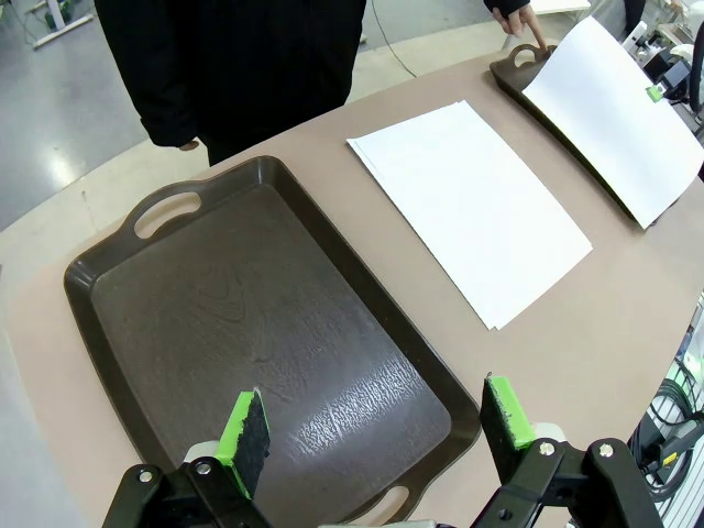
Q1. depth from camera for point (590, 164)
No need to be exact. Spell it out.
A1. fifty-four centimetres

Q2. Which of point (505, 405) and point (464, 41) is the camera farther from?
A2. point (464, 41)

Q3. dist point (415, 383) to point (494, 288)? No need to be exact. Spell it out.
A3. fifteen centimetres

Q4. distance from camera to point (169, 292)? No need to be exact. Spell it out.
A4. thirty-nine centimetres

